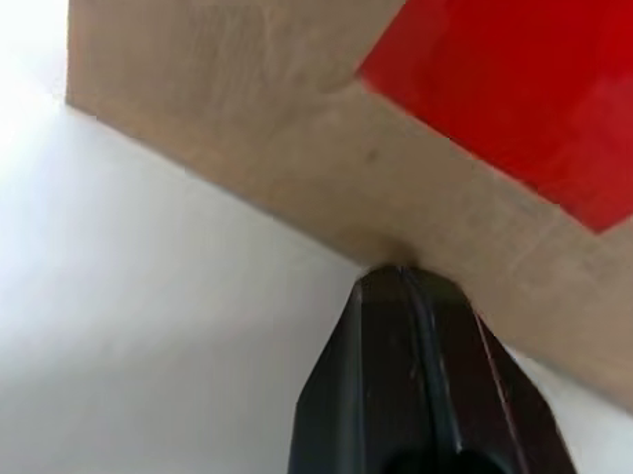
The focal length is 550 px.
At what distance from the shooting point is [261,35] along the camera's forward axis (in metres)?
0.067

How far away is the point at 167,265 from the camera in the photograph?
8.9 centimetres

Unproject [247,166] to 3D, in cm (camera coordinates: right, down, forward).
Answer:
(-1.1, -1.1, 8.7)

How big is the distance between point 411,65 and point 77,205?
0.186ft

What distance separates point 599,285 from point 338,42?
54mm

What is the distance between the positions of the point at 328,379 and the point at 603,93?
0.149ft

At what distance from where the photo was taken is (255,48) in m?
0.069

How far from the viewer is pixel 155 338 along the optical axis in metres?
0.084

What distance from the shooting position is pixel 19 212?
0.282 feet

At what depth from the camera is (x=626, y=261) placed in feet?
0.249

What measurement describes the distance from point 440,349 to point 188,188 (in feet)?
0.167

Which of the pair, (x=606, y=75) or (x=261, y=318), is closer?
(x=606, y=75)

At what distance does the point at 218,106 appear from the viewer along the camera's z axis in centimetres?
7.9

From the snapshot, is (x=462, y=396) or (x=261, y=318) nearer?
(x=462, y=396)

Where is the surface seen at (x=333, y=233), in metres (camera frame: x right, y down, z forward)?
(0.003, -0.001, 0.093)

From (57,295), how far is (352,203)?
46 mm

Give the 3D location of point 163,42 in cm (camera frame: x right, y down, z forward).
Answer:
(-2.0, -2.6, 7.3)

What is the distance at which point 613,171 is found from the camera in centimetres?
6.6

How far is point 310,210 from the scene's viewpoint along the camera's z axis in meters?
0.090

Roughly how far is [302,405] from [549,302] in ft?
0.159
